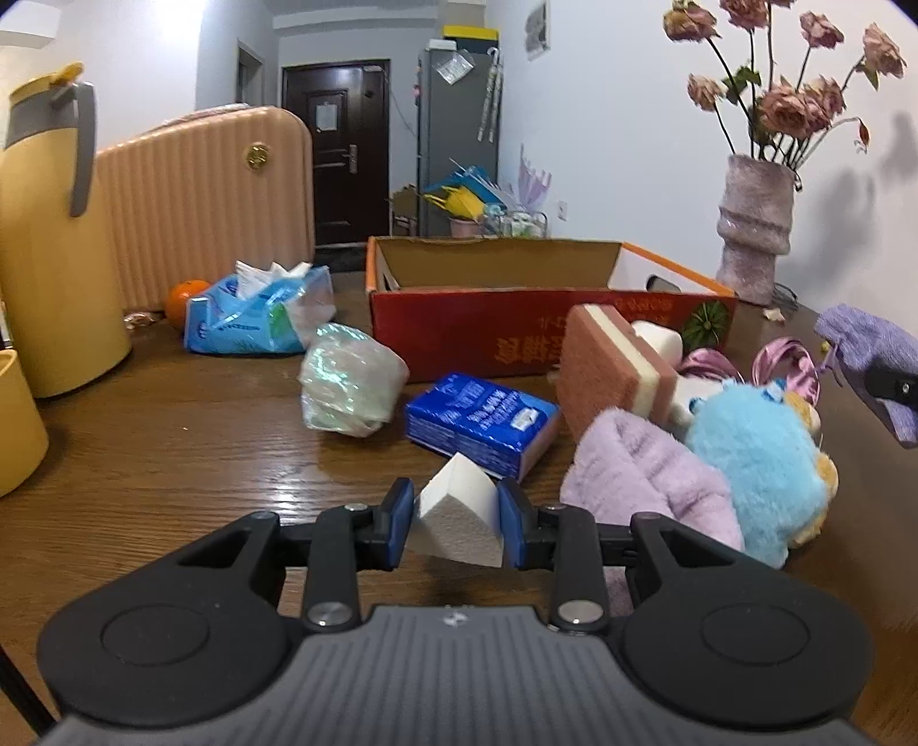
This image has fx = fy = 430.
Prompt: Taking the blue wipes pack located at (247, 316) as reference, does the blue tissue pack located at (479, 425) lie to the right or left of it in the picture?
Response: right

Prompt: If the robot picked up the blue plush toy, would it need to carry it left or right to reach the crumpled plastic bag located at (350, 385)?
Response: left

Prompt: Getting the open red cardboard box located at (517, 322) to the blue plush toy means moving it which way on screen, right or left?
Response: right

Prompt: Where is the lilac fuzzy cloth located at (643, 482) relative to the blue tissue pack located at (479, 425) in the image, left or right?
Response: right

Prompt: Toward the white wedge sponge located at (456, 517), how far does the crumpled plastic bag located at (350, 385) need to go in each camera direction: left/right, up/down, forward/back?
Response: right 60 mm; down 41 mm; back 106 mm

Prompt: To be at the white wedge sponge, must the open red cardboard box located at (517, 322) go farther from the camera or closer to it?
Response: closer

